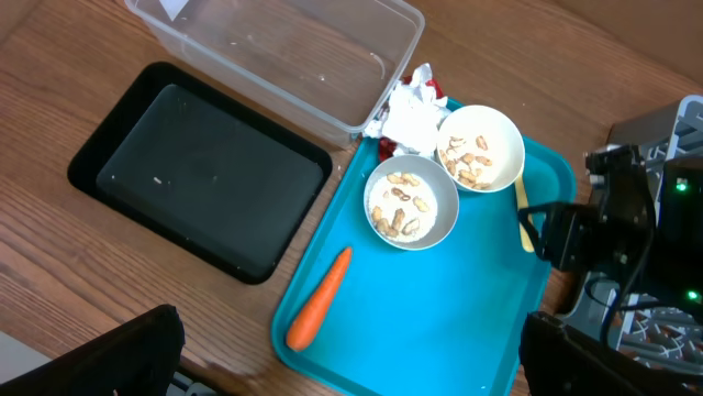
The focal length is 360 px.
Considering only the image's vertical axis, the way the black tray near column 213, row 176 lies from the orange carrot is up.
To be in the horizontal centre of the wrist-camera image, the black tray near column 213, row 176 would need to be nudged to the right.
